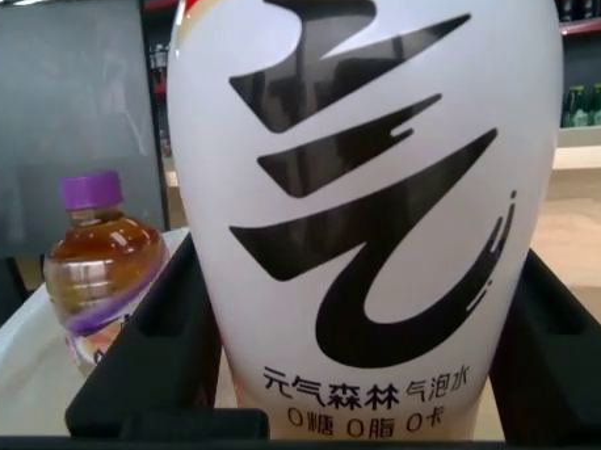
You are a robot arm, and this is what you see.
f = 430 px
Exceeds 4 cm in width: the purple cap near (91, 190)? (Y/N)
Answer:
N.
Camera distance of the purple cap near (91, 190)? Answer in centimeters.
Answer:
22.7 cm.
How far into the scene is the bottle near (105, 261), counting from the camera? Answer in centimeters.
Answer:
21.9 cm.
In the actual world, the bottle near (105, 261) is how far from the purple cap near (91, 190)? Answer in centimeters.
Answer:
4.0 cm.
